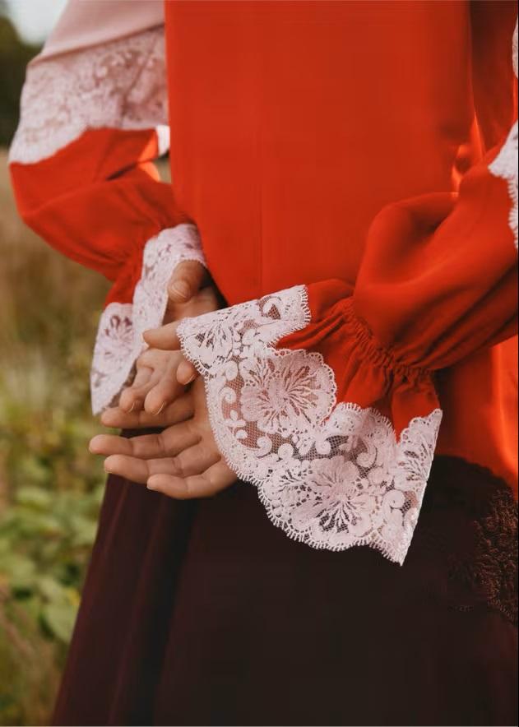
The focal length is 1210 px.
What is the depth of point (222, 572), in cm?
103.5
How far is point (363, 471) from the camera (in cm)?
90.9
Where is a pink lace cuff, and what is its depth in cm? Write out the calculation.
Location: (314, 424)
Opposite edges: (218, 311), (410, 538)
Apparent size = √((410 - 218)² + (538 - 311)²) = 297 px
Real size ≈ 22.5 cm
Distance = focal length × real size / apparent size = 1210 × 22.5 / 297 = 91.7 cm
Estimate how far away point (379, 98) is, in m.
0.939
